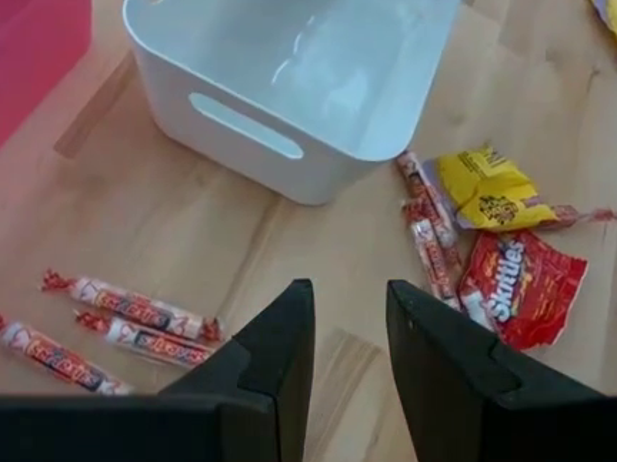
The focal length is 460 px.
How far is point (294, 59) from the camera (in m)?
0.302
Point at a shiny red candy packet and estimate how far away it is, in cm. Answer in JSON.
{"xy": [523, 275], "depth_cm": 28.8}
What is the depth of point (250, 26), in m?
0.300
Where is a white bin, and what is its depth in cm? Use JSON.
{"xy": [292, 43], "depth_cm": 30.5}
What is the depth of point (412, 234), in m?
0.286
